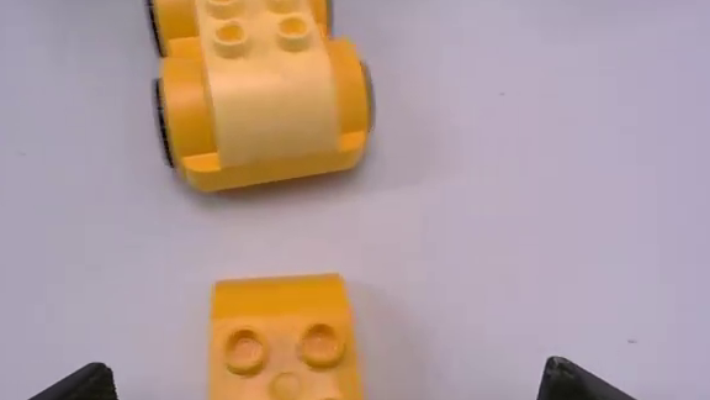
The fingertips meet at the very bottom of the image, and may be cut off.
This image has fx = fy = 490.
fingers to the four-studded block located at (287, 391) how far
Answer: Around 0.3 inches.
